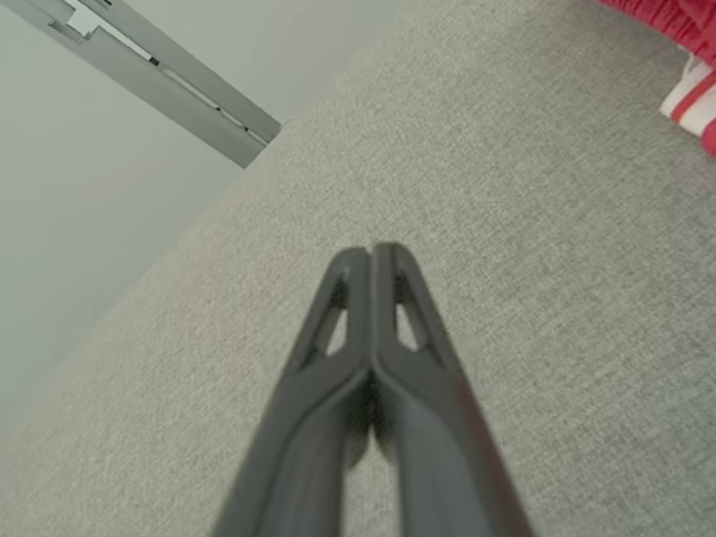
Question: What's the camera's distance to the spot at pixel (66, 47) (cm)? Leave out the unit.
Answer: 68.8

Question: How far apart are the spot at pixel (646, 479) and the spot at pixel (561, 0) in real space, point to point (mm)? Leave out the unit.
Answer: 195

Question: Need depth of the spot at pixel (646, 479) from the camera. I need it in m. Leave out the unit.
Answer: 0.163

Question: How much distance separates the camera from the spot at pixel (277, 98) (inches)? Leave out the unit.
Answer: 30.4

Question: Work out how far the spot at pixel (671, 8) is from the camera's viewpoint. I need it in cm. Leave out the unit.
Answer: 18.2

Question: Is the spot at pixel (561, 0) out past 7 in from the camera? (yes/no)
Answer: yes

